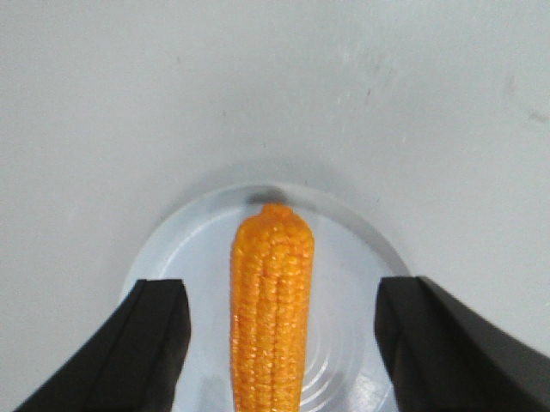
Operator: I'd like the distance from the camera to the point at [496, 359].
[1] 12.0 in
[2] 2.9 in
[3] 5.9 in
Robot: 2
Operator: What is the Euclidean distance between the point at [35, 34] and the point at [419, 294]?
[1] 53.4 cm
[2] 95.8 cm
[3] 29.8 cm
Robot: 3
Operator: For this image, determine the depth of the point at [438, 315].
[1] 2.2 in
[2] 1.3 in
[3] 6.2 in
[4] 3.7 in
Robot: 4
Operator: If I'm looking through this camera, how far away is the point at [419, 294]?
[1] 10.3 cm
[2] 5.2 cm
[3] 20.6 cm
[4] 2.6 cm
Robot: 1
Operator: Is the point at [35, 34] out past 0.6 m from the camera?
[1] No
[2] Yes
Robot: 1
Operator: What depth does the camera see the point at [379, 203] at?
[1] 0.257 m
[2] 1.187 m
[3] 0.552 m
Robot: 1
